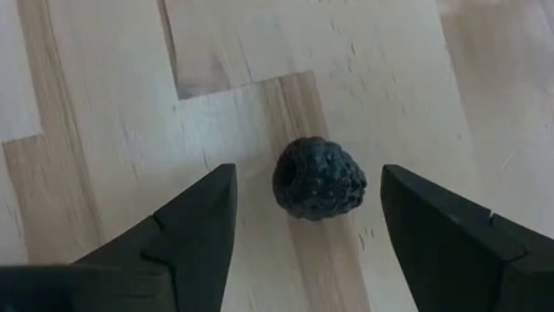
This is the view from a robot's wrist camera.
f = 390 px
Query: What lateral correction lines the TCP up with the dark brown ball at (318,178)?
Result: Left 1 millimetre
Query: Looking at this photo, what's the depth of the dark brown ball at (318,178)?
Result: 106 millimetres
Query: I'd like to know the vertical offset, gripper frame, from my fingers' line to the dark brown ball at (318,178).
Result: Up 2 millimetres
